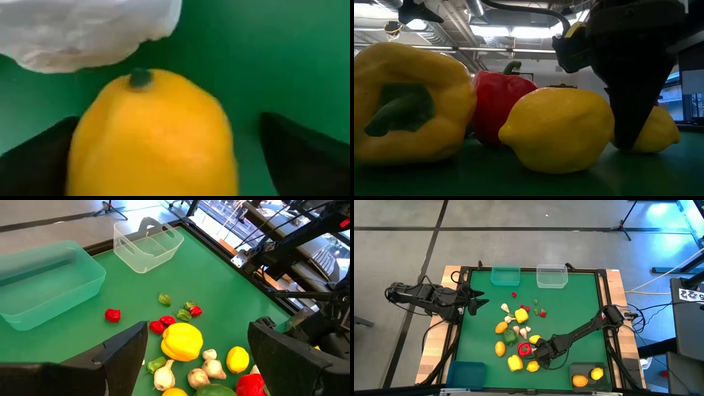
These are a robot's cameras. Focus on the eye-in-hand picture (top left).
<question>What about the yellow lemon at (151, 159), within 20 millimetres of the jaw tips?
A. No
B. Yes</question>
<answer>A</answer>
